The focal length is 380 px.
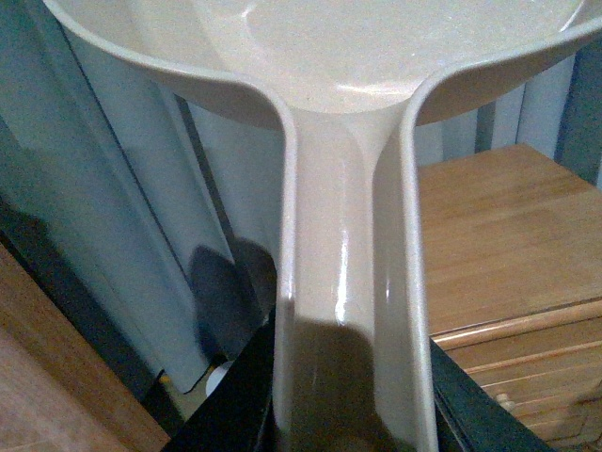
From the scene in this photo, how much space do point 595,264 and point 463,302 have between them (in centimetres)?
17.3

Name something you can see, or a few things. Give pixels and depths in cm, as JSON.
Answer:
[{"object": "beige dustpan", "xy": [376, 56], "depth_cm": 15.6}]

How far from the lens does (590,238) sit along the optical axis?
498mm

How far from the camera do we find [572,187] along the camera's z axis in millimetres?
593

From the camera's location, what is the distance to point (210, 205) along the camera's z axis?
2.555ft

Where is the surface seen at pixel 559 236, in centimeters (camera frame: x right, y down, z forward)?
(35.9, 1.0, 51.5)

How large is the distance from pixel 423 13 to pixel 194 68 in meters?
0.12

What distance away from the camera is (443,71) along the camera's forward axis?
3.08 inches

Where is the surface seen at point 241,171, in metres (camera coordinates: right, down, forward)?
(-0.110, -0.108, 0.700)

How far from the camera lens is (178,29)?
0.17 metres

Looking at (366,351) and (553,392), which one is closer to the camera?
(366,351)

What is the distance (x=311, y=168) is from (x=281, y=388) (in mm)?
51

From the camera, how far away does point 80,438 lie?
386mm

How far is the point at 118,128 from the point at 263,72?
56.1 cm

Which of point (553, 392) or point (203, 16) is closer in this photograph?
point (203, 16)

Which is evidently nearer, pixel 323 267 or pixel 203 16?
pixel 323 267

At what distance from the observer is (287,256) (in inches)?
2.95

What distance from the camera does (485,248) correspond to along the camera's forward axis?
1.735ft
